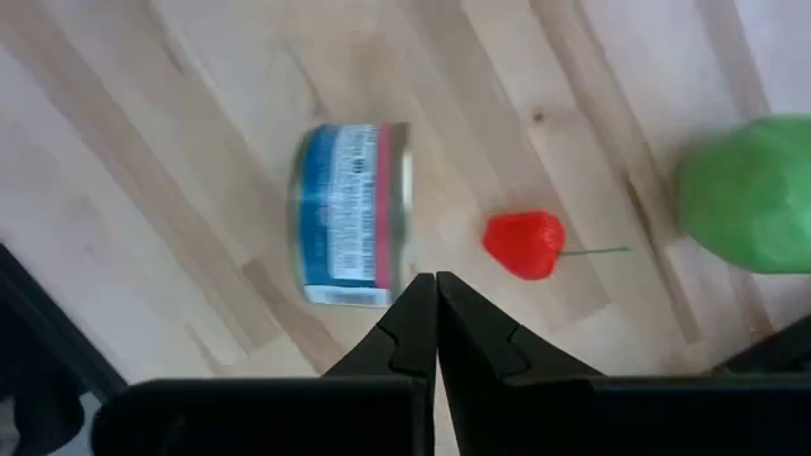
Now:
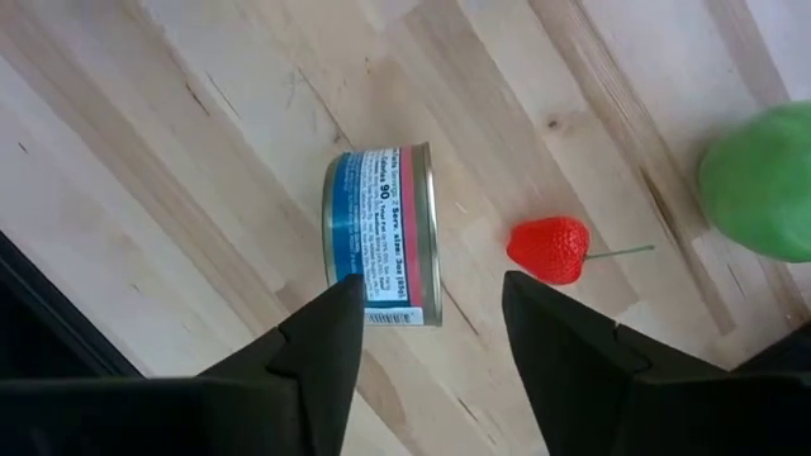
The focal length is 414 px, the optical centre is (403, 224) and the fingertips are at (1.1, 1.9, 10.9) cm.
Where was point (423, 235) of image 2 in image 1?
[395, 215]
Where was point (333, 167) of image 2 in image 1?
[307, 138]
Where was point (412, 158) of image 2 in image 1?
[390, 137]
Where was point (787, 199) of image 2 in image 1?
[762, 211]
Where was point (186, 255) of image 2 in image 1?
[151, 223]
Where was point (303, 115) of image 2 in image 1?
[283, 85]
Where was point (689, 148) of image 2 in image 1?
[672, 154]
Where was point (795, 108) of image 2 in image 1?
[777, 121]
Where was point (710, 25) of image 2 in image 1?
[701, 32]
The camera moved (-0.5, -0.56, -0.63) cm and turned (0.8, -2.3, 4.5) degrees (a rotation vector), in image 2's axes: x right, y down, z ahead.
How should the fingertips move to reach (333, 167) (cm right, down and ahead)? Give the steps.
Same point in image 1: (307, 138)
Lens distortion: small
With the camera's turn undone = (307, 138) rotated by (-0.8, 2.3, -4.5) degrees = (318, 152)
Parallax in x = 318 − 333 = -15 px
Pixels from centre = 318 − 403 = -85 px
Depth = (focal length × move right − pixels from centre × move ahead) ÷ parallax = (414 × (-0.5) − (-85) × (-0.63)) ÷ (-15) = (-207 − 53.55) ÷ (-15) = -260.55 ÷ (-15) = 17.4 cm
Right of the camera = (x − centre x) × depth ÷ focal length = (333 − 403) × 17.4 ÷ 414 = -2.9 cm
Down from the camera = (y − centre y) × depth ÷ focal length = (167 − 224) × 17.4 ÷ 414 = -2.4 cm
Offset = (right, down, depth) − fingertips = (-2.9, -2.4, 17.4) − (1.1, 1.9, 10.9) = (-4.0, -4.3, 6.5) cm
If I closed now, would that point be between the fingertips? no
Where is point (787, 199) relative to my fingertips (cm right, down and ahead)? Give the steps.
Same point in image 1: (762, 211)
Lens distortion: small, but the point shifts too little to triangulate reliably
Depth ≈ 18.1 cm
Right of the camera ≈ 17.1 cm
Down from the camera ≈ -1.1 cm
Offset = (right, down, depth) − fingertips = (17.1, -1.1, 18.1) − (1.1, 1.9, 10.9) = (16.0, -3.0, 7.2) cm
If I closed now, would that point be between the fingertips? no
